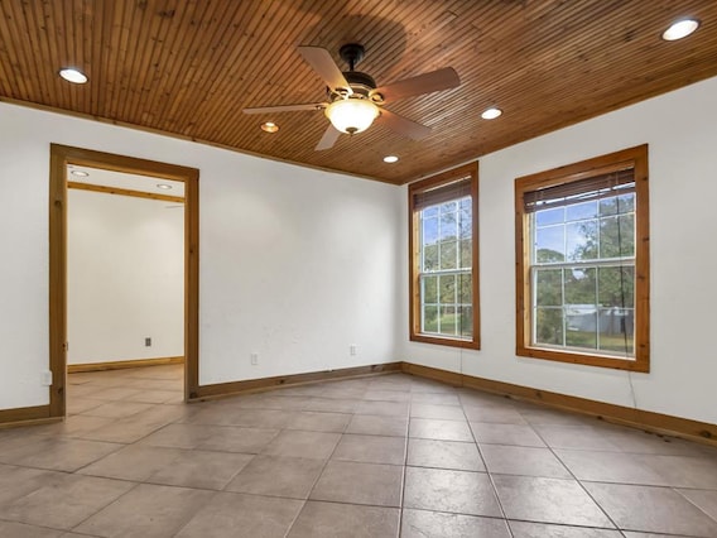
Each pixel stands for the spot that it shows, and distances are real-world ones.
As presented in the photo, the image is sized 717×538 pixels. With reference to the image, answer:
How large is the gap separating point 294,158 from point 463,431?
11.5 ft

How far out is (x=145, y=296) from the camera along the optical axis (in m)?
6.08

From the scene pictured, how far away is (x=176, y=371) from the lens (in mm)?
5587

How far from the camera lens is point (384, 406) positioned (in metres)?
4.02

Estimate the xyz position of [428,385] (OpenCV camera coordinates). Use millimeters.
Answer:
(858, 1440, 4885)

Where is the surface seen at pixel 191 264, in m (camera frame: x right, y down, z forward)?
(-1.79, -0.05, 4.13)

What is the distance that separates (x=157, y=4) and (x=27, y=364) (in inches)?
122

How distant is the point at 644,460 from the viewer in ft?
9.07

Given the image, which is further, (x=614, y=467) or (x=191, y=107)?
(x=191, y=107)

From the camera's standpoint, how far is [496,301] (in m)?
4.57

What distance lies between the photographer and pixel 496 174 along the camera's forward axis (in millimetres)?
4608

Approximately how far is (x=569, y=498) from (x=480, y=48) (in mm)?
2819

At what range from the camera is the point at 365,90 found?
2.52m

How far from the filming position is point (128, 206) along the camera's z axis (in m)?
5.99

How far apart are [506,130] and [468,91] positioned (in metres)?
1.04

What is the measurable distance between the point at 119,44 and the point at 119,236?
408cm

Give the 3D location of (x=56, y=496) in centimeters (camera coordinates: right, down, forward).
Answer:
(-169, 128, 213)

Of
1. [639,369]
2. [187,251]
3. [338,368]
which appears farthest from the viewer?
[338,368]

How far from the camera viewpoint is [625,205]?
365 centimetres

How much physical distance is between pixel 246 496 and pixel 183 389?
106 inches

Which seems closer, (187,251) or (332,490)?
(332,490)

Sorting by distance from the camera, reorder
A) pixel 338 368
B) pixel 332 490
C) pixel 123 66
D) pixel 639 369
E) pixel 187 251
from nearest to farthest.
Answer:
pixel 332 490, pixel 123 66, pixel 639 369, pixel 187 251, pixel 338 368
